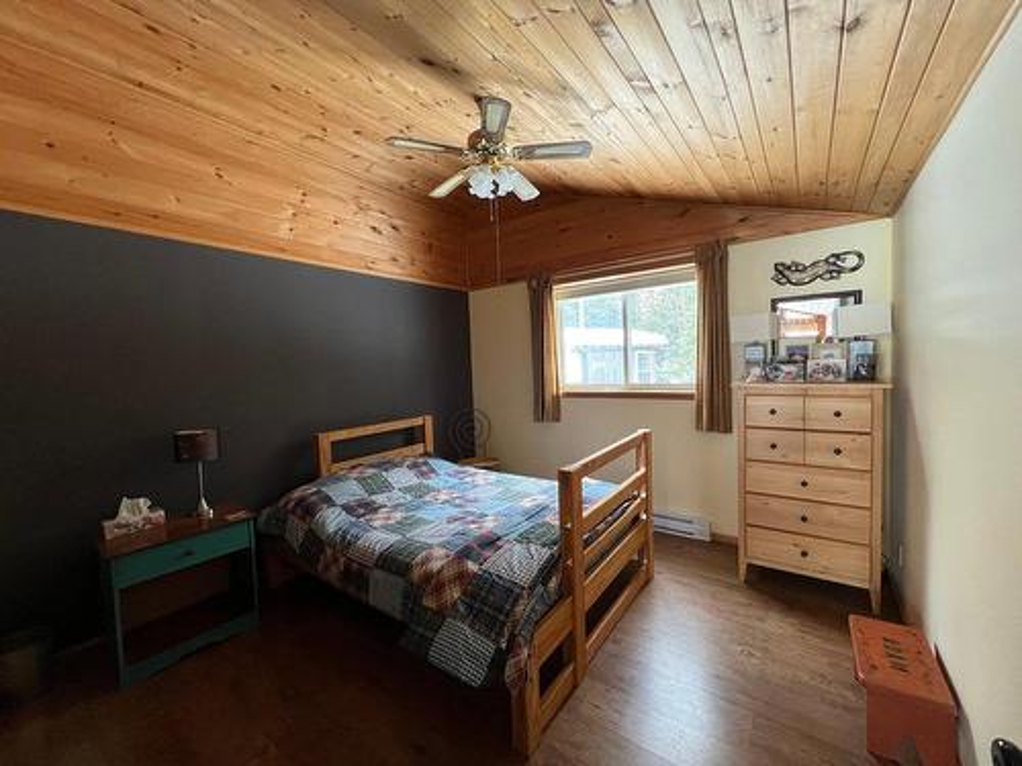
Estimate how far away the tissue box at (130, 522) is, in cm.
219.8
